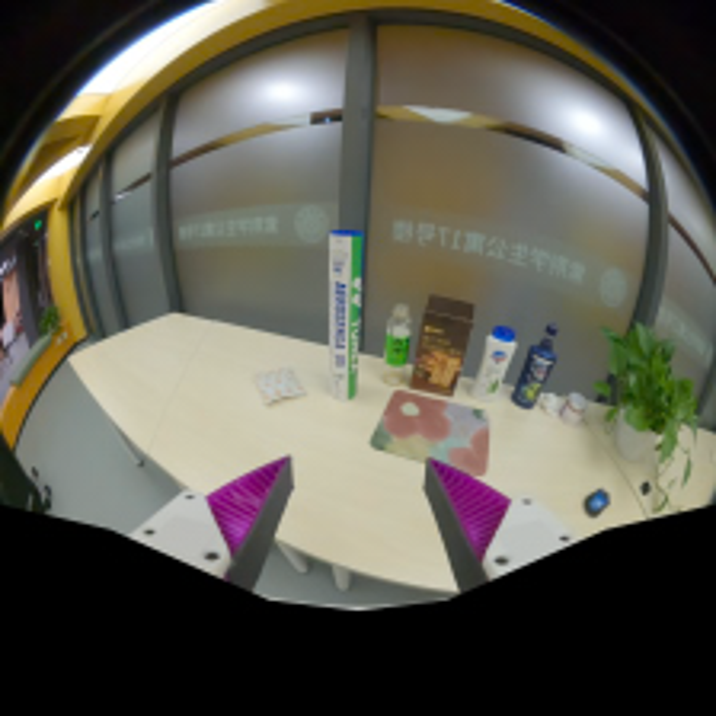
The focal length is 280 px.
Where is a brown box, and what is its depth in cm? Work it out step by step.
Location: (442, 343)
Edge pixels: (421, 341), (465, 350)
Apparent size = √((465 - 421)² + (350 - 341)²) = 45 px
Actual size ≈ 10.6 cm
Depth = focal length · actual size / apparent size = 280 · 10.6 / 45 = 66.0 cm
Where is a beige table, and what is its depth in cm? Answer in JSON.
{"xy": [193, 401], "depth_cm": 63.6}
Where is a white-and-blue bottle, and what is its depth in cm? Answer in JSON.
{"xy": [497, 359], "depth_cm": 61.6}
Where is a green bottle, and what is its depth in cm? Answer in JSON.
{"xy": [397, 337], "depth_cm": 65.9}
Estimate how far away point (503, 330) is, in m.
0.598
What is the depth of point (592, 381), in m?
0.716
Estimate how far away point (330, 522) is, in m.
0.407
